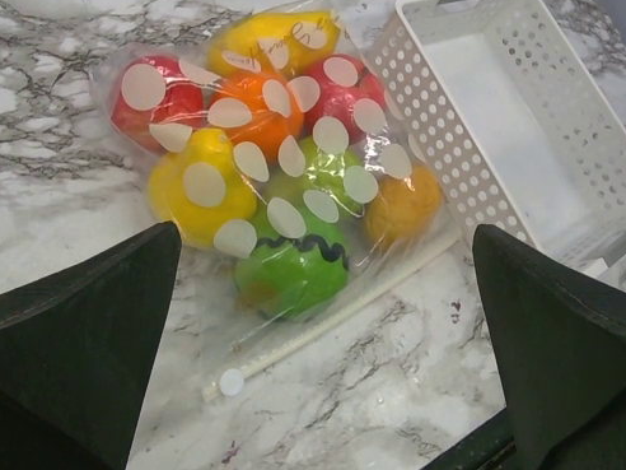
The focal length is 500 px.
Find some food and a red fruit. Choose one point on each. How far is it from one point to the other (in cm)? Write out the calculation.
Food: at (290, 274), depth ≈ 30.7 cm
Red fruit: at (146, 101), depth ≈ 32.1 cm
Gap across the image ≈ 14.4 cm
Depth gap = 32.1 - 30.7 = 1.4 cm
Distance = √(gap across the image² + depth gap²) = √(14.4² + 1.4²) = 14.5 cm
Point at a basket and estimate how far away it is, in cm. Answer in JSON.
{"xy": [526, 145], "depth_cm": 56.5}
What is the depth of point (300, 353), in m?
0.371
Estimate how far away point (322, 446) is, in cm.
35.1
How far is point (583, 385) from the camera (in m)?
0.081
